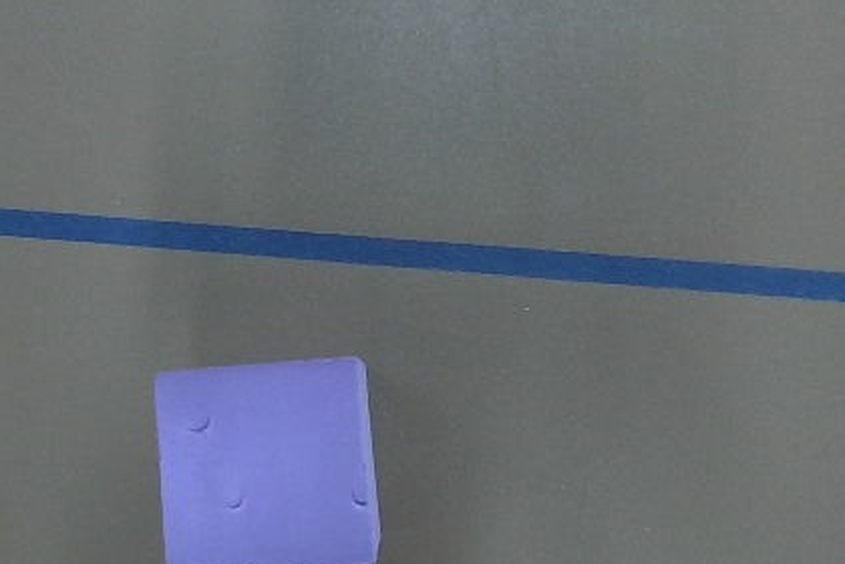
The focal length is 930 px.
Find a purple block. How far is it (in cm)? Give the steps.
Location: (264, 442)
Endpoints: (162, 475), (370, 460)
Apparent size = sqrt((370 - 162)**2 + (475 - 460)**2) = 209 px
Actual size ~ 6.1 cm
Distance = focal length * actual size / apparent size = 930 * 6.1 / 209 = 27.1 cm
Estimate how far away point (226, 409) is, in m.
0.272
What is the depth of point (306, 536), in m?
0.267
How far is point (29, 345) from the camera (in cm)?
34.1
